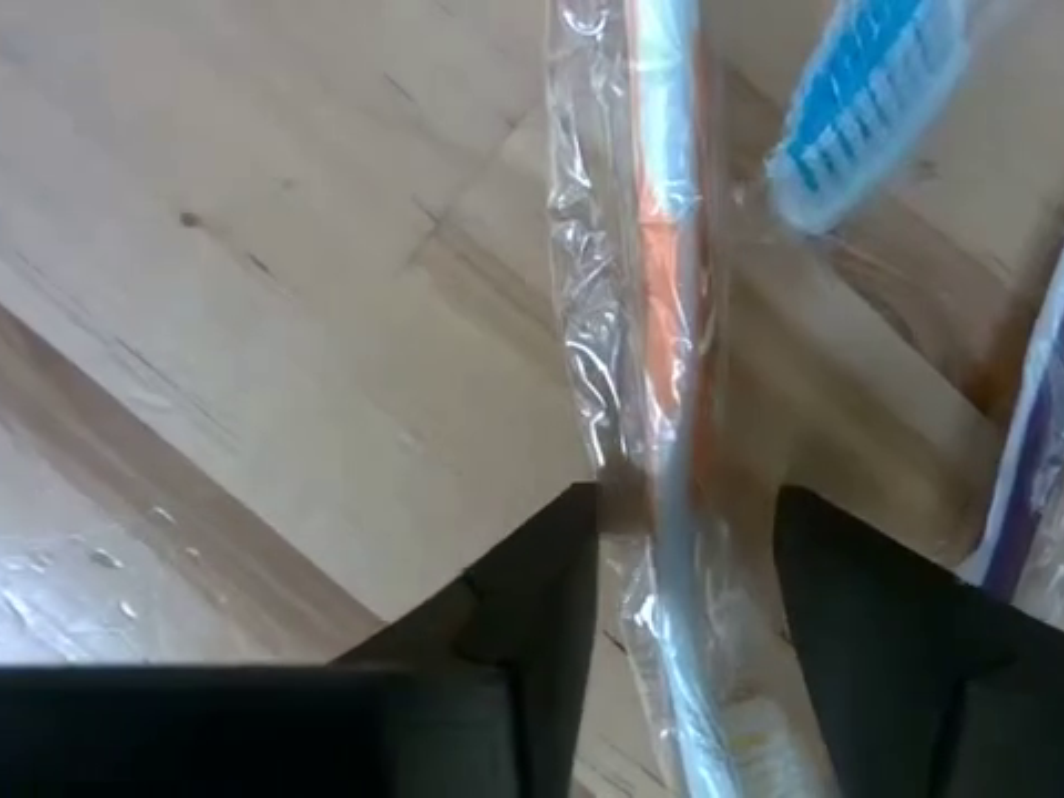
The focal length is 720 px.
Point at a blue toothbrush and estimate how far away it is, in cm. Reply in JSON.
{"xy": [865, 100], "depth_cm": 9.2}
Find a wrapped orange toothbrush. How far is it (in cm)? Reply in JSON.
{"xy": [668, 333], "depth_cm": 9.3}
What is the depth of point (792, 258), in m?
0.097
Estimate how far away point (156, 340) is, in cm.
10.6
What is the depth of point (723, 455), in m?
0.101
